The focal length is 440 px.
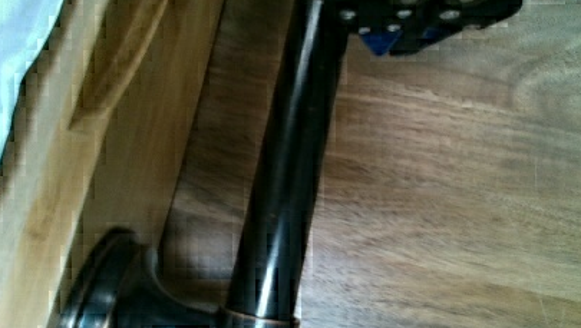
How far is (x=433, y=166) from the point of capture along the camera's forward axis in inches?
8.47

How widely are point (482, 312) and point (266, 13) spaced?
0.180 metres

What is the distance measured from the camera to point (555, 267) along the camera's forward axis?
0.208 m

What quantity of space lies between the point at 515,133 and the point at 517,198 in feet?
0.107

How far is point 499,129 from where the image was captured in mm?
220

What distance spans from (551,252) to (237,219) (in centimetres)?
15.0

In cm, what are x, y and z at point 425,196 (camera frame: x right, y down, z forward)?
(6.5, 1.6, 21.2)

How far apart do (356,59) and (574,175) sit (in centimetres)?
12.3

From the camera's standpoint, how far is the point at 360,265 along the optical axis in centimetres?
20.5

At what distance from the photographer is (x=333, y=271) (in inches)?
8.03

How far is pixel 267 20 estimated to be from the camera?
0.745ft

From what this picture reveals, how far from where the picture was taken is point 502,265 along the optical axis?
0.207m

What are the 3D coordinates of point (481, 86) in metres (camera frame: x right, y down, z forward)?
(0.098, -0.040, 0.224)

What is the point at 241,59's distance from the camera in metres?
0.223

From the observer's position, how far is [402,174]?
0.214 m

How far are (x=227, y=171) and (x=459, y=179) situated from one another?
0.113m

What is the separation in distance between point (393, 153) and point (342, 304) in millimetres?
75

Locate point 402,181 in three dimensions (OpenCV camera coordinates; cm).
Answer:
(5.4, 0.8, 21.3)
